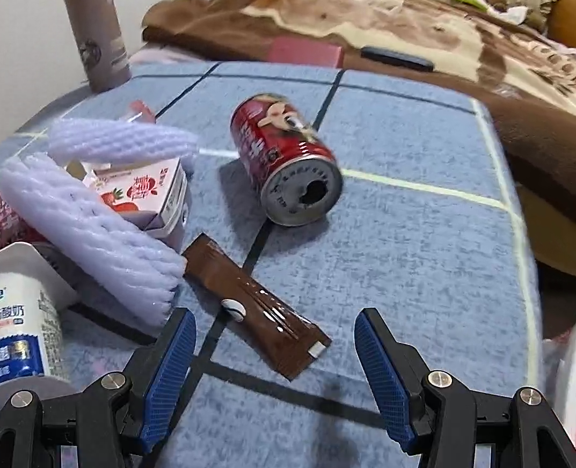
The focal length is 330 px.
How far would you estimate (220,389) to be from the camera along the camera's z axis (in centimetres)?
13.1

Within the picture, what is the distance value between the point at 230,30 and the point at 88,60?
353mm

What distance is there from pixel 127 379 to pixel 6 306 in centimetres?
8.7

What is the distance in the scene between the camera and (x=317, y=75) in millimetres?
351

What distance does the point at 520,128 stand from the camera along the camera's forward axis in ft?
1.324

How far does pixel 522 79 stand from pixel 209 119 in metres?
0.700

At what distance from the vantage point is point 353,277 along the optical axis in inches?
6.69

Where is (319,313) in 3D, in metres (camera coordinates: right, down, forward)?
(0.015, 0.038, 0.156)

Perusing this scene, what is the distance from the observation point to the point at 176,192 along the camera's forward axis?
17.6 centimetres

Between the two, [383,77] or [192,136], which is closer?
[192,136]

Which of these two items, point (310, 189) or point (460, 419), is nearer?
point (460, 419)

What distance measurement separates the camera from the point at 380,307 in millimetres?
157

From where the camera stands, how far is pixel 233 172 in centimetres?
23.2

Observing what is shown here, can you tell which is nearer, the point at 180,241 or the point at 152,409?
the point at 152,409

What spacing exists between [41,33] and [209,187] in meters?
1.183

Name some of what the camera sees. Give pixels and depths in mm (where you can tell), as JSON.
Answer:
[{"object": "brown wrapper", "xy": [257, 307], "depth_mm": 152}, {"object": "red can", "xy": [285, 157], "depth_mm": 166}, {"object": "strawberry milk carton", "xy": [140, 195], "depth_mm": 167}, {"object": "yogurt cup", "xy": [11, 328], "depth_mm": 98}, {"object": "foam net", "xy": [92, 227]}, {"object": "brown blanket", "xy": [440, 34], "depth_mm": 689}]

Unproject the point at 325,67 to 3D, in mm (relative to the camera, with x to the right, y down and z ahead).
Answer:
(51, -221, 400)

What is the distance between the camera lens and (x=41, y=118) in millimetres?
346
